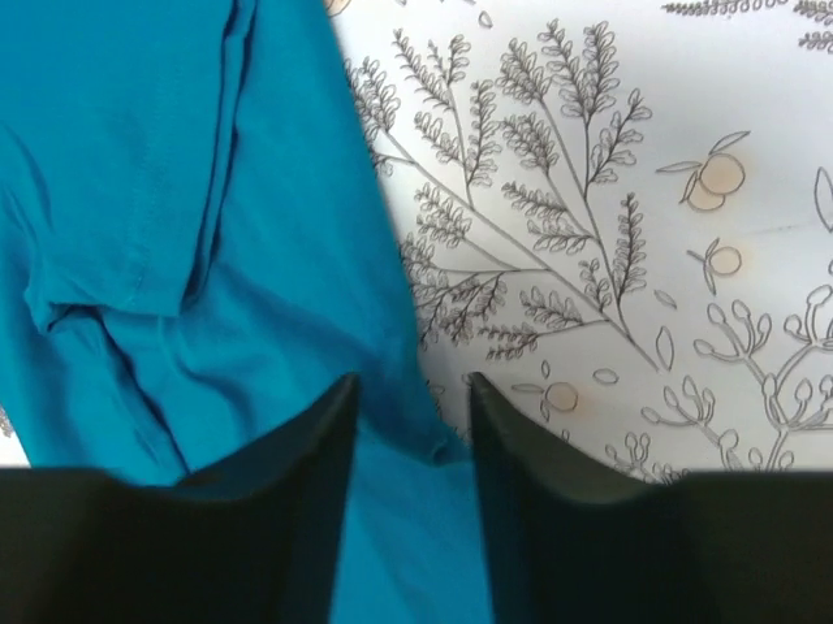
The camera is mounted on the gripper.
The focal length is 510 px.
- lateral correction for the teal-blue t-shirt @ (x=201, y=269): 7 cm to the left.
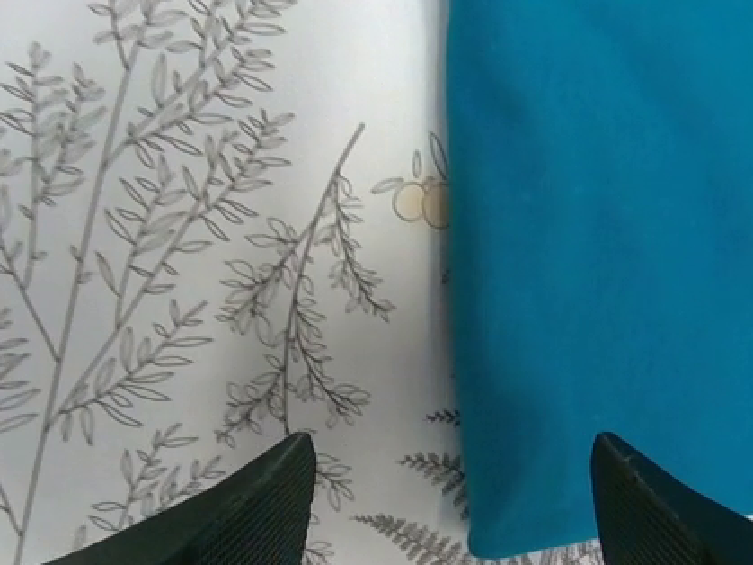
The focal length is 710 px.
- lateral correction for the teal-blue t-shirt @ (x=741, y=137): 7 cm to the right.
